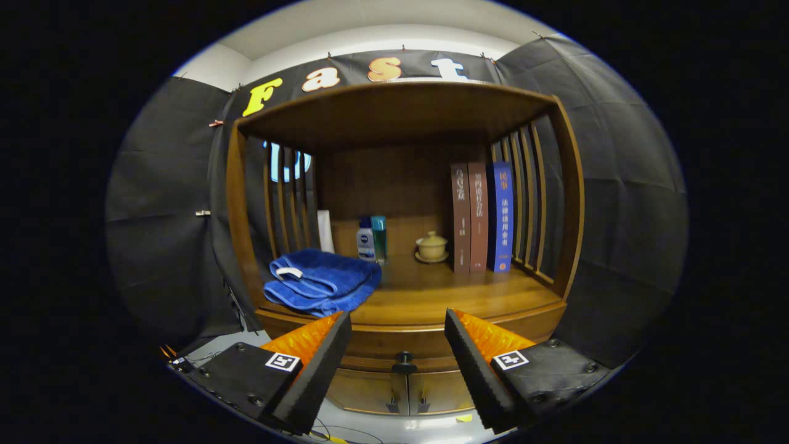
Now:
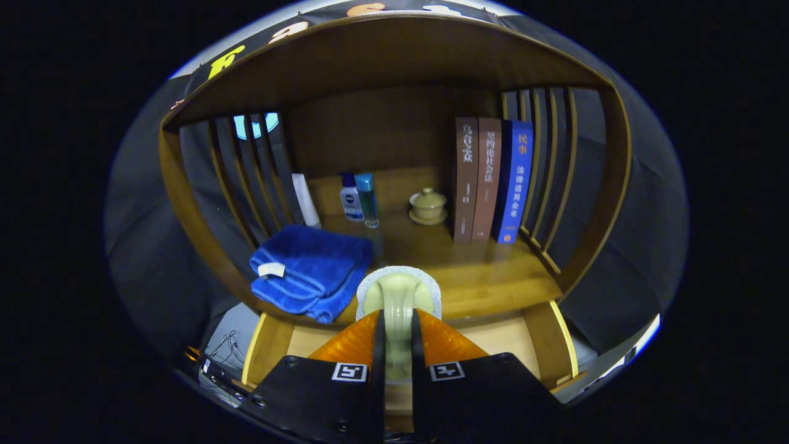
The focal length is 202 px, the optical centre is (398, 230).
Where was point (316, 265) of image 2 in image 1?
[331, 274]
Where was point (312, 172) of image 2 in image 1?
[334, 214]
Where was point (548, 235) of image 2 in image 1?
[537, 256]
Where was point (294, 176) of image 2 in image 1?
[320, 213]
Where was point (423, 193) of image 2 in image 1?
[428, 236]
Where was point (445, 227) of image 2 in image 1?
[446, 264]
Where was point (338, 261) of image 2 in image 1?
[352, 273]
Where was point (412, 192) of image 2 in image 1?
[418, 237]
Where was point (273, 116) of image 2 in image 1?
[310, 158]
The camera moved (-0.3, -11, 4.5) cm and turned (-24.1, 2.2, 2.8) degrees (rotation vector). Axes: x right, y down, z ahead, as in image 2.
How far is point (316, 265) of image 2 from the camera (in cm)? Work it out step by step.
In image 1: (331, 274)
Lens distortion: too large to triangulate
Estimated depth ≈ 28.4 cm
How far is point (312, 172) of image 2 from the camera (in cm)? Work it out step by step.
In image 1: (334, 214)
Lens distortion: too large to triangulate
Estimated depth ≈ 47.4 cm
